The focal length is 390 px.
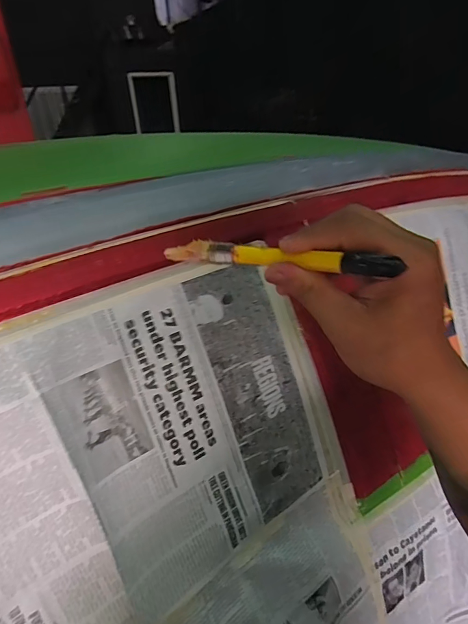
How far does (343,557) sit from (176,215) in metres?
0.468

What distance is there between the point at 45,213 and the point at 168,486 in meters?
0.291

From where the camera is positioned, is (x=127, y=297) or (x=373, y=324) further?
(x=127, y=297)

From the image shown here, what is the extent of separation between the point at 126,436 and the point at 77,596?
0.463 feet

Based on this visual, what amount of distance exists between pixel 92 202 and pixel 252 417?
284 mm

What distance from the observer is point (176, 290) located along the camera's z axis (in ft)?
1.362

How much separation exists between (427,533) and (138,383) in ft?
1.635

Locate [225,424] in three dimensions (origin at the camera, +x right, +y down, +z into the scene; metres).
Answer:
(-0.009, 0.123, 0.431)

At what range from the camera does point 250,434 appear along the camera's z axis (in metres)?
0.448

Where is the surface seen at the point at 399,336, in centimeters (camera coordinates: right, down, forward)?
(9.9, 1.5, 23.6)

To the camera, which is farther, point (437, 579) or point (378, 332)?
point (437, 579)

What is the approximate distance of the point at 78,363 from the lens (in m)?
0.359

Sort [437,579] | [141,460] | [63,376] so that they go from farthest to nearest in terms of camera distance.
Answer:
[437,579] > [141,460] > [63,376]

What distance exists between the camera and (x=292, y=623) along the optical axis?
450 mm

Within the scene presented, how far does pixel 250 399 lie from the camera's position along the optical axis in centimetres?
44.8

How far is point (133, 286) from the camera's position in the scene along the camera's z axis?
1.290 ft

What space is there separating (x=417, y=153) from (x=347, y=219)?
65.5 cm

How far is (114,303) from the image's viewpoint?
14.97 inches

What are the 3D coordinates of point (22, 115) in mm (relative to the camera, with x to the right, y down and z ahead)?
(-1252, -1162, 2340)

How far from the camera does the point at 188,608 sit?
400 mm

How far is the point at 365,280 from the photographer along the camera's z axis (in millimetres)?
238

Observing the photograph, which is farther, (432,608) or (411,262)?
(432,608)

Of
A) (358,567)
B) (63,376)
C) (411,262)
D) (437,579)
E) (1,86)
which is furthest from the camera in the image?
(1,86)
